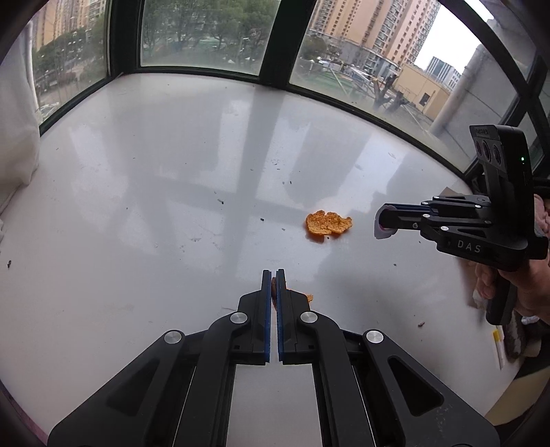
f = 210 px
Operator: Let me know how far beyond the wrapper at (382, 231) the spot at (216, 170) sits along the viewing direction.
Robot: 7.7 centimetres
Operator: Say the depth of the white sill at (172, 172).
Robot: 23.9 centimetres
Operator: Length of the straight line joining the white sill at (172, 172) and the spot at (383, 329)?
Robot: 31.1 centimetres
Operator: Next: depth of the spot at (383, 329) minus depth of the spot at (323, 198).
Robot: -8.7 centimetres
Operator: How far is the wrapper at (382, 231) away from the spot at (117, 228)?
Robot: 26.8 centimetres
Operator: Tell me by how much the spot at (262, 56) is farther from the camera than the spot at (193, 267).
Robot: 24.3 centimetres
